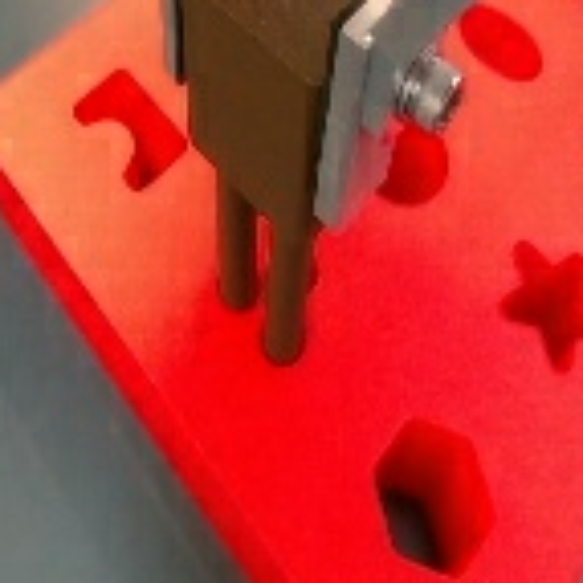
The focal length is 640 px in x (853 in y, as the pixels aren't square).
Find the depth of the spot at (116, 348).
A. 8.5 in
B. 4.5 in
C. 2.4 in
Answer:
A. 8.5 in
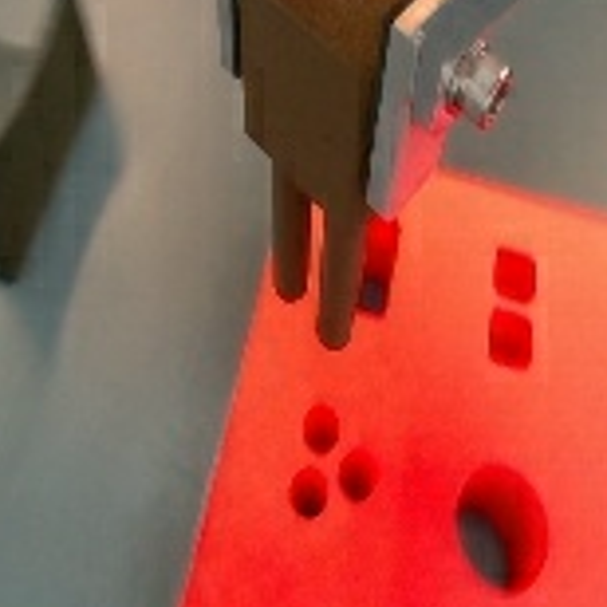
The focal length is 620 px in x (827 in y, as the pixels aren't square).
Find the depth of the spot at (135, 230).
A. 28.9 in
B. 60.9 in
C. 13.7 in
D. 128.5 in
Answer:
C. 13.7 in
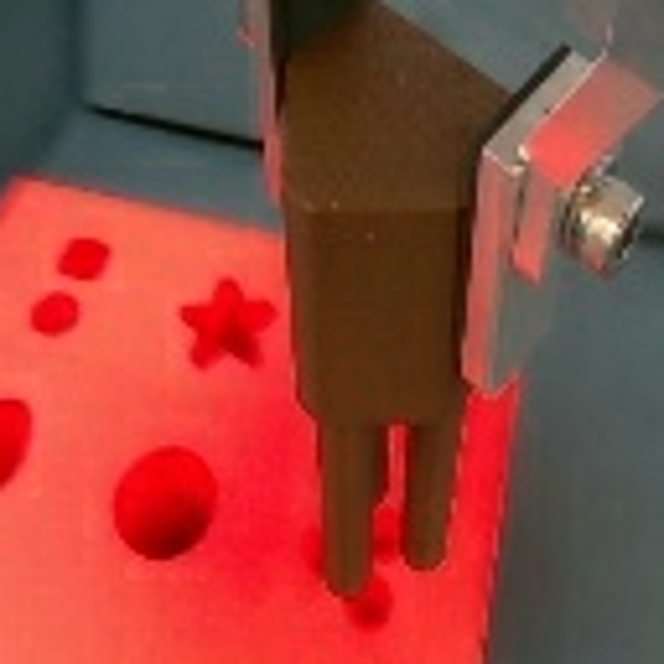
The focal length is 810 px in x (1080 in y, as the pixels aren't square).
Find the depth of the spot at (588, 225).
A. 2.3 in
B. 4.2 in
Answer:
B. 4.2 in
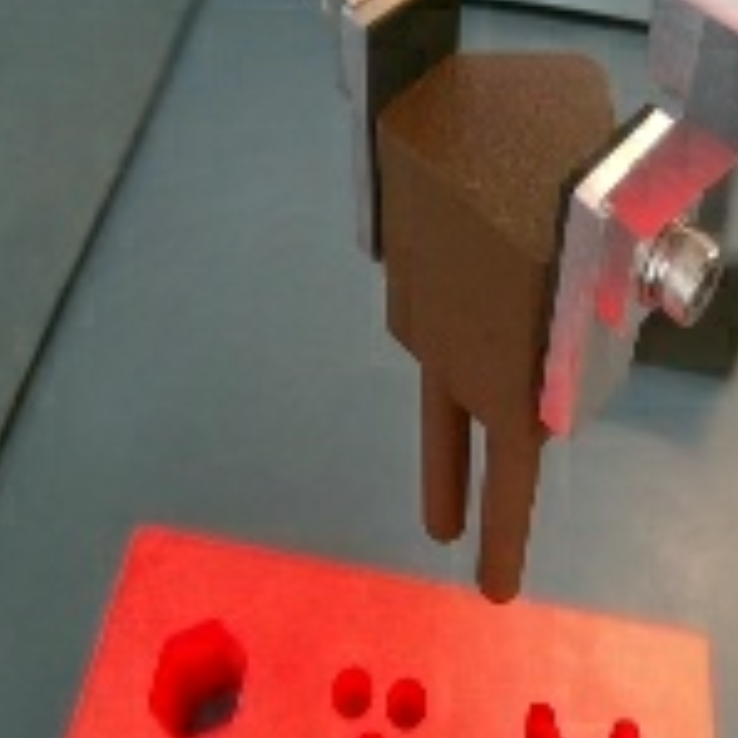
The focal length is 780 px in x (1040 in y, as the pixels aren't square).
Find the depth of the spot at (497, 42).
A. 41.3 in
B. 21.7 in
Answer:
B. 21.7 in
